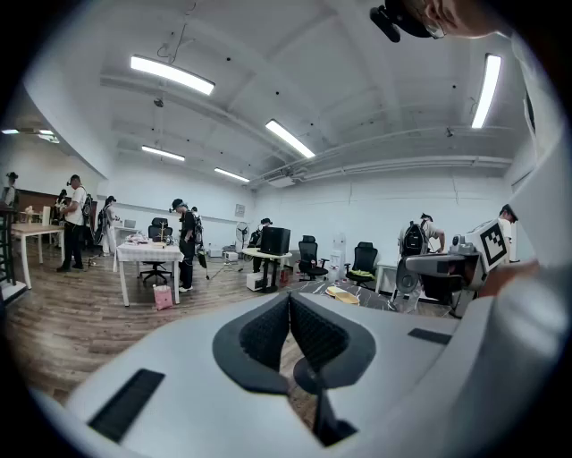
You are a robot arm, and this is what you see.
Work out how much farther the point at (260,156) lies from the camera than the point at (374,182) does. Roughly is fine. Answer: Approximately 1.0 m
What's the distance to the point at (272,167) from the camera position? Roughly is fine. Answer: Approximately 4.4 m
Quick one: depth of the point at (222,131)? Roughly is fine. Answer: Approximately 2.7 m
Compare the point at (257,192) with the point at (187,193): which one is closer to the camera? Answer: The point at (187,193)
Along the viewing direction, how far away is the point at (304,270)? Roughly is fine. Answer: Approximately 2.7 m
